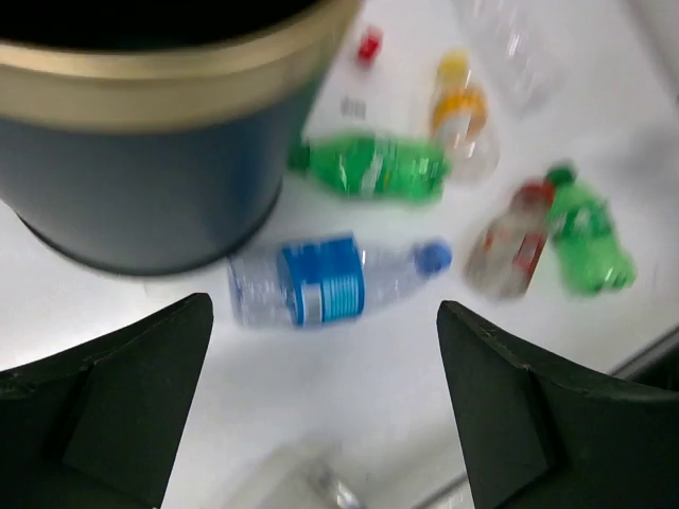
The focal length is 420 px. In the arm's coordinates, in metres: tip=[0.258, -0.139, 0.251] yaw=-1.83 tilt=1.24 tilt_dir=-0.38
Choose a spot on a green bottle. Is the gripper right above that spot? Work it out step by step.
Green bottle: pixel (595, 264)
Going straight down, the gripper lands at: (244, 361)
Offset right in the image ≈ 0.366 m
Offset up in the image ≈ 0.114 m
Image right, in the arm's axes = (cos(yaw), sin(yaw)) = (cos(-1.83), sin(-1.83)) = (-0.256, -0.967)
Image up, in the arm's axes = (-sin(yaw), cos(yaw)) = (0.967, -0.256)
Move = offset right × image right + offset up × image up = 0.366 × (-0.256, -0.967) + 0.114 × (0.967, -0.256) = (0.017, -0.383) m
New position = tip + move = (0.258, -0.139) + (0.017, -0.383) = (0.275, -0.522) m
Length of the move = √(0.017² + (-0.383)²) = 0.383 m
Lined up (within 0.02 m)? 0.383 ≥ 0.02, so no
